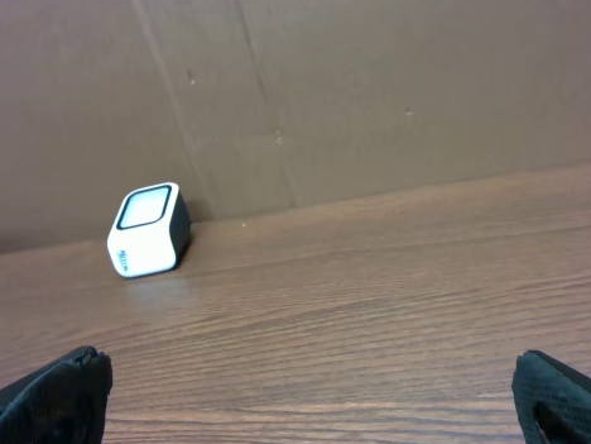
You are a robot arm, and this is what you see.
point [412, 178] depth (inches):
23.7
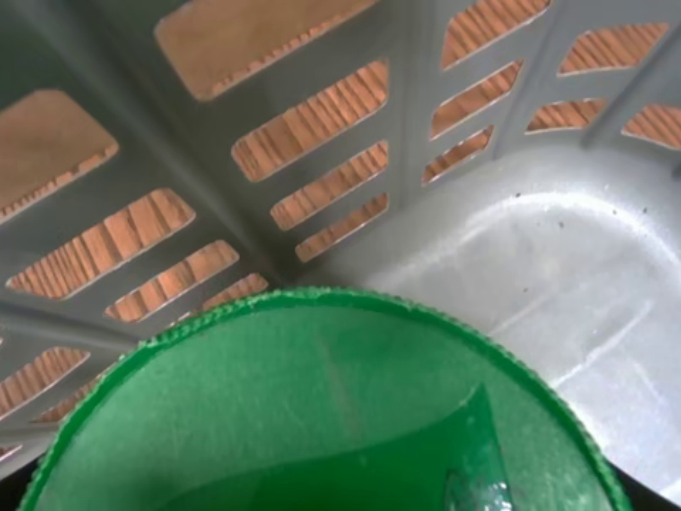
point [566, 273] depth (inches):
5.2
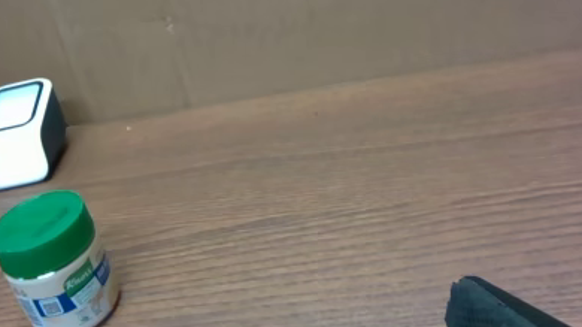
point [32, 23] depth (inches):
22.8
